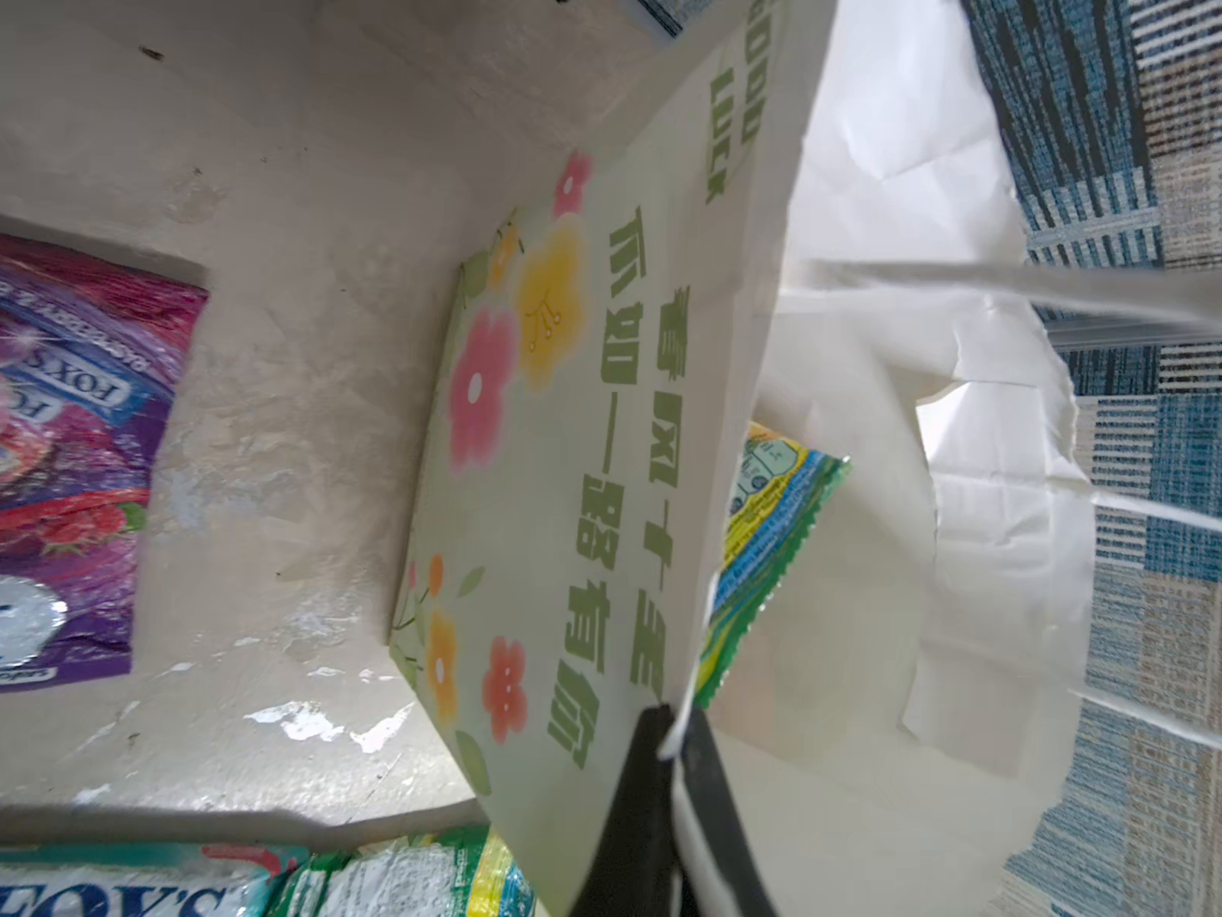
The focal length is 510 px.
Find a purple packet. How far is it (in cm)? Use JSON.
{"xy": [76, 326], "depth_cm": 18.4}
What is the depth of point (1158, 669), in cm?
62.6
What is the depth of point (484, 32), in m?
0.302
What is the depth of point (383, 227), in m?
0.270
